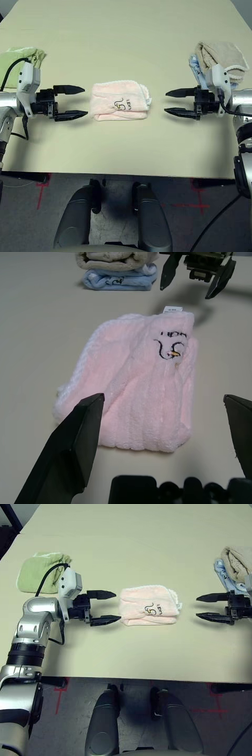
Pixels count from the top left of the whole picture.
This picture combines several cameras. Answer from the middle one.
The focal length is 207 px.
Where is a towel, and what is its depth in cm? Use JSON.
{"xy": [141, 388], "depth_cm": 19.1}
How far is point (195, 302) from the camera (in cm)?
40.2
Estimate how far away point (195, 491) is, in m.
0.062
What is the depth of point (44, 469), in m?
0.066
